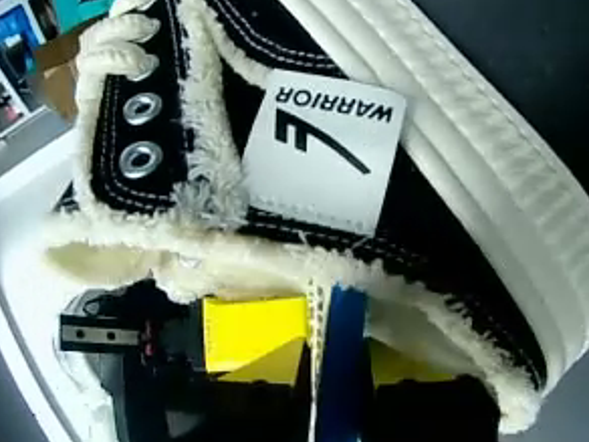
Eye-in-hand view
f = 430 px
At what distance from the camera does the shoe at <341, 148> appear? Measure in cm. Just the number. 9.6
For this image, determine the depth of the point at <374, 225>. Measure in cm. Just the number. 9.3
Please tell me the depth of the point at <9, 303> as seen from the camera. Measure in cm. Just the number. 294.6
Who's closer to the camera, the point at <241, 396> or the point at <416, 55>? point at <241, 396>
